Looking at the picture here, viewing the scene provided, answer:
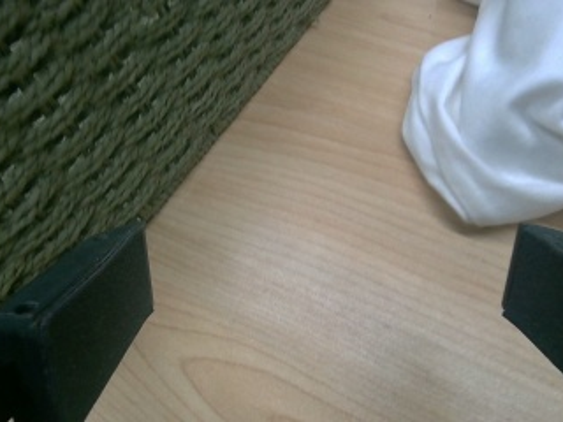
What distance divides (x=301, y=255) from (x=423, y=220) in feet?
0.180

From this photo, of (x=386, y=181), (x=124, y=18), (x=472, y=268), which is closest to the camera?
(x=124, y=18)

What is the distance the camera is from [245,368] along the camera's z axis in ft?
0.468

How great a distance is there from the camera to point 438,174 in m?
0.160

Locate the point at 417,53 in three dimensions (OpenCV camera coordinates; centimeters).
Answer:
(7.8, -9.0, 21.5)

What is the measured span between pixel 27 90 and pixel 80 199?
0.042 m

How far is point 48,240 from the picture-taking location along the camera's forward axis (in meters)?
0.134

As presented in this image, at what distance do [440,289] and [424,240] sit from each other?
22mm

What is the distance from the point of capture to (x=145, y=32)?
13.6 cm

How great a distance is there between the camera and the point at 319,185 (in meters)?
0.178

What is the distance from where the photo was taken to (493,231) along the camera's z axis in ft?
0.519

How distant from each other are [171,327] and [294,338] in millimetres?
49

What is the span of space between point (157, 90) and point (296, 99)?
8.1 cm

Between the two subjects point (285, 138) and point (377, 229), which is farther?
point (285, 138)

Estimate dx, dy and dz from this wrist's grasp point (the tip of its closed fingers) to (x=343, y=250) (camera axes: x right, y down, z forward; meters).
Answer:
(0.014, 0.010, 0.049)

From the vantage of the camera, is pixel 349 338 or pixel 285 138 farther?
pixel 285 138

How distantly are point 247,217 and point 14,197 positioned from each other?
0.284 feet

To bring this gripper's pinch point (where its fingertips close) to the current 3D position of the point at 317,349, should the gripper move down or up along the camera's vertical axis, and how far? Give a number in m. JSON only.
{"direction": "down", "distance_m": 0.045}

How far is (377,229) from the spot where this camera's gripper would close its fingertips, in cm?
6.0

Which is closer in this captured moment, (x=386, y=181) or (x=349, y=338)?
(x=349, y=338)

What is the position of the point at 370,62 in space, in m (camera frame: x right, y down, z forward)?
(0.051, -0.085, 0.216)

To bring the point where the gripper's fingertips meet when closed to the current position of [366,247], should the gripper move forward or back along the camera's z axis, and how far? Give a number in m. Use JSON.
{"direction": "forward", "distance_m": 0.049}

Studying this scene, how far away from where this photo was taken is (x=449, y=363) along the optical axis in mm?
136

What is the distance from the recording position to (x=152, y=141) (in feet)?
0.520

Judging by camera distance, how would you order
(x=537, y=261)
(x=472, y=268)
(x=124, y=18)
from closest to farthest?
(x=537, y=261) < (x=124, y=18) < (x=472, y=268)

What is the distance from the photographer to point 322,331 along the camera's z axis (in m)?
0.146

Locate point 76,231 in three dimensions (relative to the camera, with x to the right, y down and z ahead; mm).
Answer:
(-75, 7, 143)
